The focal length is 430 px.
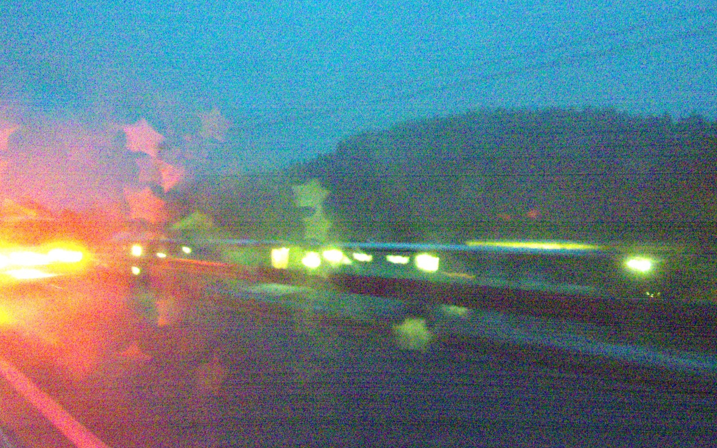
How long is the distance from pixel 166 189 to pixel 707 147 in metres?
41.6

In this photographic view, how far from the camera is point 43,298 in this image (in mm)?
8458

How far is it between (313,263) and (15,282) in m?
36.3

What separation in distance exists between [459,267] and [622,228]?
16.5m

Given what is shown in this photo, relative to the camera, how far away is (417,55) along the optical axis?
1306 millimetres

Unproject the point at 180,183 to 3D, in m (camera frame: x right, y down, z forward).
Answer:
(-1.35, -0.30, 3.21)

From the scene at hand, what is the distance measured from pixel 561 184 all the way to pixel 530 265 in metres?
11.4

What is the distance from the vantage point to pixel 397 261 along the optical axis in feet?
122

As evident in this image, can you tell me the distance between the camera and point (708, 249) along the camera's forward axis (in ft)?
47.2

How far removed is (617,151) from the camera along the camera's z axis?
1716cm

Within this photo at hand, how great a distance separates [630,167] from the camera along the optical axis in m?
16.4

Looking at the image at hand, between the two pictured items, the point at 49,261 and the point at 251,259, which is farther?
the point at 251,259

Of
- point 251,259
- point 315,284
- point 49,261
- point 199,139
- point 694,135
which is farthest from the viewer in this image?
point 251,259

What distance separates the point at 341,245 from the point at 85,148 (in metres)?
46.5

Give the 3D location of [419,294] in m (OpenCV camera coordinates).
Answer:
(4.94, 5.53, 35.24)

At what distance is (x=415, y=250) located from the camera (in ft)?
120

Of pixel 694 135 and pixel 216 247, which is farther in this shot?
pixel 216 247

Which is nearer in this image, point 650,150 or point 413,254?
point 650,150

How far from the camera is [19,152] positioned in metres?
3.33

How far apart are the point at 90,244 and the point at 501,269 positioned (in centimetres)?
2715

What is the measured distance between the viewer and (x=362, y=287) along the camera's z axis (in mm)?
39463

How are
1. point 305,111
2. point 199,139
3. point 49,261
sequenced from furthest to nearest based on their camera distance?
point 49,261 → point 199,139 → point 305,111

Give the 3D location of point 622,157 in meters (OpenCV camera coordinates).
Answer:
(10.30, -2.54, 17.23)
